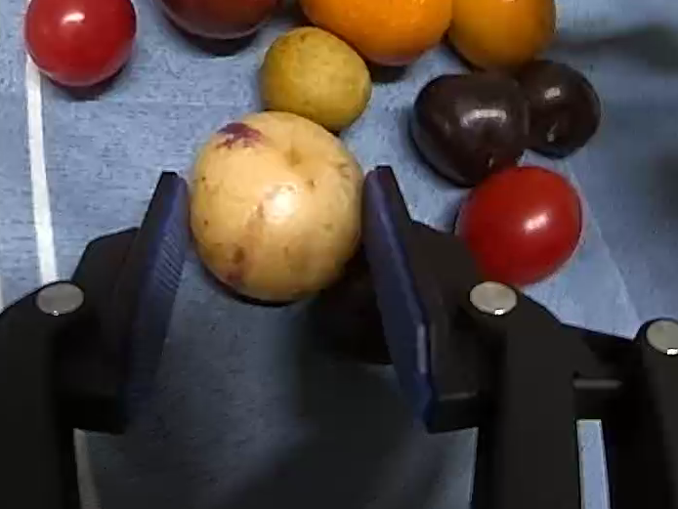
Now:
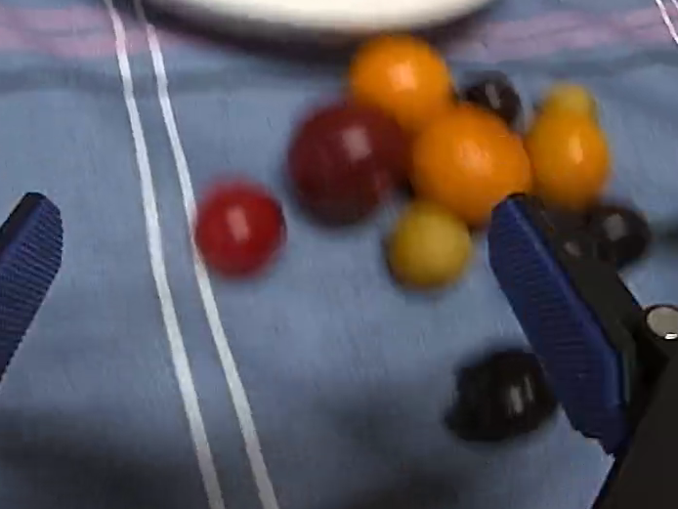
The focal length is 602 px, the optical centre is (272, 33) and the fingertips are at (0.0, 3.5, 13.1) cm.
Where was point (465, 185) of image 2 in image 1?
[364, 0]
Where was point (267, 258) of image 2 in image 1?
[108, 68]
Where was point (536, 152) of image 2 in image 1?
out of view
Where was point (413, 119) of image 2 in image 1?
out of view
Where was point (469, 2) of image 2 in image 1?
out of view
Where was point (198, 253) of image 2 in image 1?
[30, 56]
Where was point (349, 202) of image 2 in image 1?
[216, 9]
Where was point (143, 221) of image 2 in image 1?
out of view
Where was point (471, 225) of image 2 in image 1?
[369, 61]
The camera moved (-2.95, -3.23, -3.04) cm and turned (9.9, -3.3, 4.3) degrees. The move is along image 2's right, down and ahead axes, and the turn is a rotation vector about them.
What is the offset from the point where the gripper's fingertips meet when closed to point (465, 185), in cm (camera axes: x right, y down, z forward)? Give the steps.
Match in image 1: (364, 0)
Lens distortion: too large to triangulate
Depth by eye ≈ 17.8 cm
Right of the camera ≈ 6.1 cm
Down from the camera ≈ 4.8 cm
Offset = (right, down, depth) − fingertips = (6.1, 4.8, 17.8) − (0.0, 3.5, 13.1) = (6.1, 1.3, 4.7) cm
Between the fingers? no
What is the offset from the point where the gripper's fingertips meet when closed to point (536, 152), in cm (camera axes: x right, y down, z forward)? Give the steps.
Match in image 1: out of view, so can't triangulate
Depth by eye ≈ 20.0 cm
Right of the camera ≈ 9.6 cm
Down from the camera ≈ 4.3 cm
Offset = (right, down, depth) − fingertips = (9.6, 4.3, 20.0) − (0.0, 3.5, 13.1) = (9.6, 0.8, 6.9) cm
Between the fingers? no
